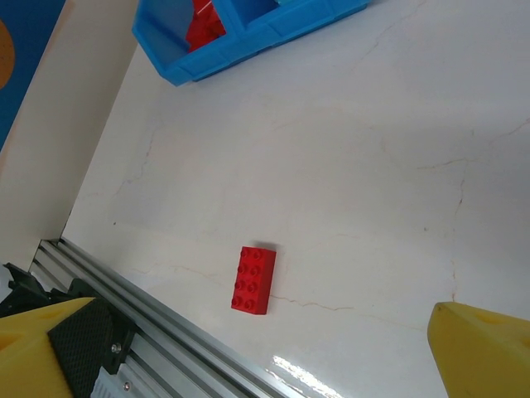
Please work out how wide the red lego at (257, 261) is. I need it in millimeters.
36 millimeters

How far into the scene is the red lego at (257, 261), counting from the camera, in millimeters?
328 millimeters

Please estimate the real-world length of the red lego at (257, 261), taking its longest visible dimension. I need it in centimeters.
6.2 centimeters

